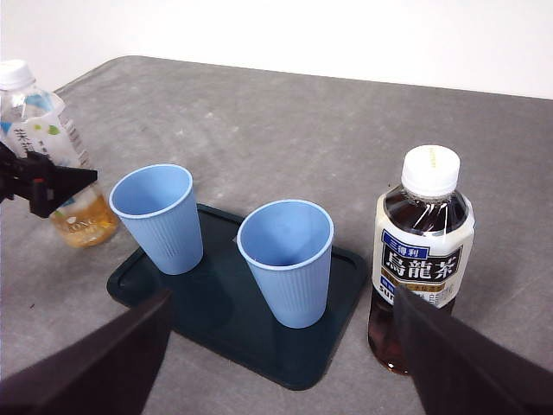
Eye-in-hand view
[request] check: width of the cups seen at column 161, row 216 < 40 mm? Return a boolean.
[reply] False
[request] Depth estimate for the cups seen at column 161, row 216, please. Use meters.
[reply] 0.371 m.
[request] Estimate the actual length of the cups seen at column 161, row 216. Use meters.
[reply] 0.121 m.
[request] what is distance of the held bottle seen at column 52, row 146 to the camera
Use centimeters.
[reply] 38.3 cm.
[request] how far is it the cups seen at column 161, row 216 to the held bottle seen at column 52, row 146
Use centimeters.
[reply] 12.9 cm.
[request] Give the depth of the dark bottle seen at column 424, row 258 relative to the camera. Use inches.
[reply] 9.5 in.
